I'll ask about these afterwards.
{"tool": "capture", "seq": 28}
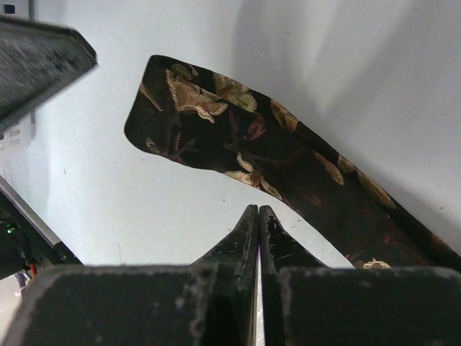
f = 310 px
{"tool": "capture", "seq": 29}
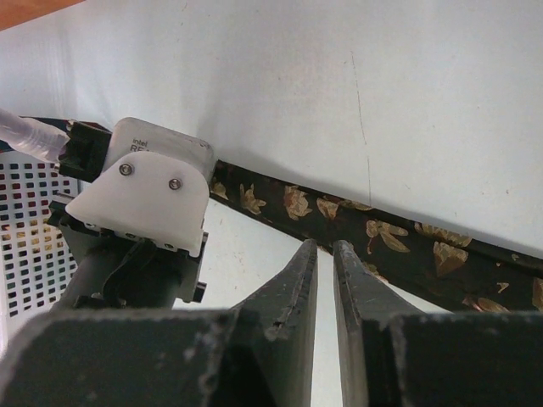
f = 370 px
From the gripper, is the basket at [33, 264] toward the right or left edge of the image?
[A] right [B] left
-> B
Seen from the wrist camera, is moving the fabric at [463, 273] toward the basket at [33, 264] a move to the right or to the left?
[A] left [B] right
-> A
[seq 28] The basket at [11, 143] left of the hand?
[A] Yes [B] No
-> A
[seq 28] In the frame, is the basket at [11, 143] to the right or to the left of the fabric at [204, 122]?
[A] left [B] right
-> A
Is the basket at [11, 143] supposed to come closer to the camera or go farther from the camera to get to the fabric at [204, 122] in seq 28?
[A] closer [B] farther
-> A
